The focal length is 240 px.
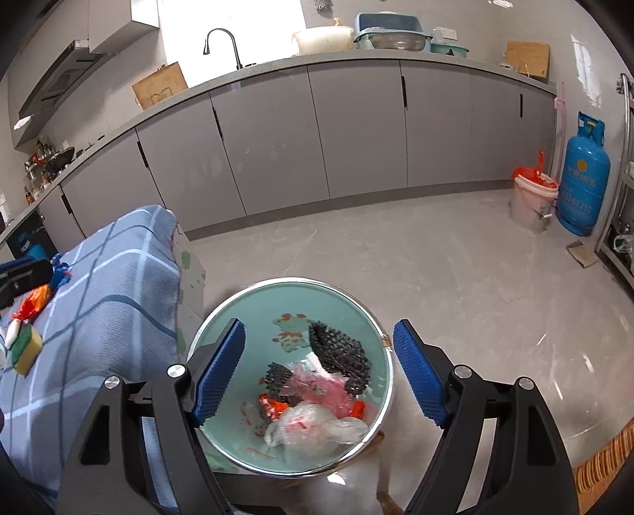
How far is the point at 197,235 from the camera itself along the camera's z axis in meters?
1.249

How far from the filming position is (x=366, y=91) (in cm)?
85.2

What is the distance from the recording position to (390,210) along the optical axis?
1.162 metres

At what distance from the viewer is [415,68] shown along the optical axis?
2.531 feet

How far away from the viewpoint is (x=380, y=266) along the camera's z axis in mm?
888

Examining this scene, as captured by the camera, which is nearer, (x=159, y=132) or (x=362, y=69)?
(x=362, y=69)

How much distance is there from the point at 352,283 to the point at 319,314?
546 mm

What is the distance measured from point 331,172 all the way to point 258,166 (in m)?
0.336

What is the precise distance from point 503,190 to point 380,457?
5.191ft

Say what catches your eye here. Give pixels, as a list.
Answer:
- green bin (218,326)

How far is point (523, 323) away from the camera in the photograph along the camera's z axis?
1.846ft

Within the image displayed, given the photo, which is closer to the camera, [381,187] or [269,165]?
[269,165]

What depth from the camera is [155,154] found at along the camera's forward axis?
91.2cm

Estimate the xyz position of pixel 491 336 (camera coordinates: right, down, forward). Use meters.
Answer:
(0.520, 0.225, 0.571)

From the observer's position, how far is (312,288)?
0.280 metres

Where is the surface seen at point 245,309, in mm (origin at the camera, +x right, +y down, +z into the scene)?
(-92, 61, 297)

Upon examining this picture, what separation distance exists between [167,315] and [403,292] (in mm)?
701

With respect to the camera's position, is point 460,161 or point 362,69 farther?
point 460,161
